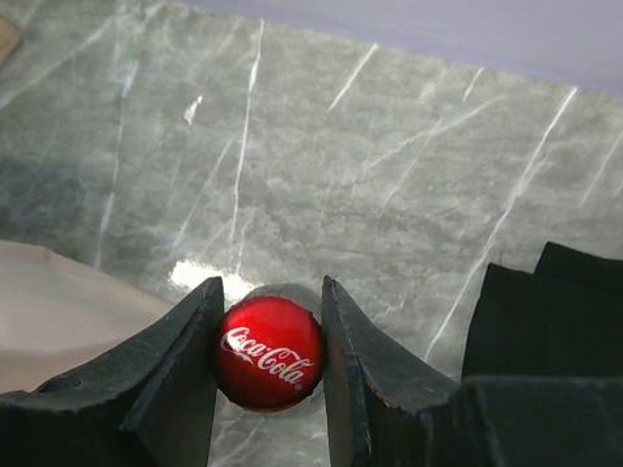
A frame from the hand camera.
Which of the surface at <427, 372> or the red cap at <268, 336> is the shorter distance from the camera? surface at <427, 372>
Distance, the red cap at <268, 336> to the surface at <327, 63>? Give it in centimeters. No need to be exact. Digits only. 32
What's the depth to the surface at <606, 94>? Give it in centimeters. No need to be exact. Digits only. 38
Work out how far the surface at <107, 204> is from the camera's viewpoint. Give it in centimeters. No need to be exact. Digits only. 39
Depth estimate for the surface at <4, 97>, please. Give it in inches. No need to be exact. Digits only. 16
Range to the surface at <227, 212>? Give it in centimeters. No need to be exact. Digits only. 38
